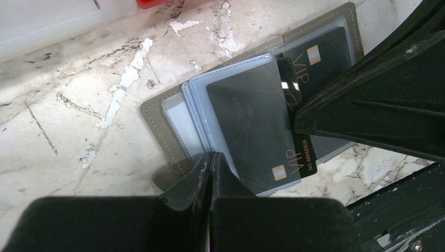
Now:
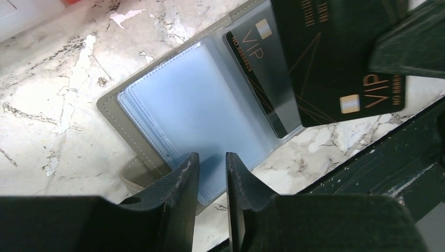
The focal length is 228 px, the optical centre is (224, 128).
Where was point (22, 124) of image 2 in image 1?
[70, 114]
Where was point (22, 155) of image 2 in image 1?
[64, 144]
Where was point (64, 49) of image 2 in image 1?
[122, 48]
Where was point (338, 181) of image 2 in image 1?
[358, 214]
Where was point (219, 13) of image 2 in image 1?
[269, 34]
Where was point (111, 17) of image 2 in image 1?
[170, 24]
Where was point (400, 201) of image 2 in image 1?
[418, 246]
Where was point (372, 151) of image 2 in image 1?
[395, 189]
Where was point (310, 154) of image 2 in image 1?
[334, 183]
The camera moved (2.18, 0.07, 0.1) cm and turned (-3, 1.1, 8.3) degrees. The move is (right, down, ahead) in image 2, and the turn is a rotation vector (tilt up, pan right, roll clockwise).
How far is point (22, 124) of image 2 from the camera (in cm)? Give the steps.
Same point in image 1: (70, 114)
Lens distortion: small
Corrected for the turn = (70, 114) rotated by (3, -1.1, -8.3) degrees = (62, 125)
Disparity in x = 62 - 22 = 40 px
Pixels from centre = 62 - 224 = -162 px
Depth = (focal length × move right - pixels from centre × move ahead) / disparity = (228 × 2.18 - (-162) × 0.1) / 40 = (497.04 - (-16.2)) / 40 = 513.24 / 40 = 12.8 cm
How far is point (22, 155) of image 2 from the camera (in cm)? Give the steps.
Same point in image 1: (64, 144)
Lens distortion: small
Corrected for the turn = (64, 144) rotated by (3, -1.1, -8.3) degrees = (61, 156)
Disparity in x = 61 - 22 = 39 px
Pixels from centre = 61 - 224 = -163 px
Depth = (focal length × move right - pixels from centre × move ahead) / disparity = (228 × 2.18 - (-163) × 0.1) / 39 = (497.04 - (-16.3)) / 39 = 513.34 / 39 = 13.2 cm
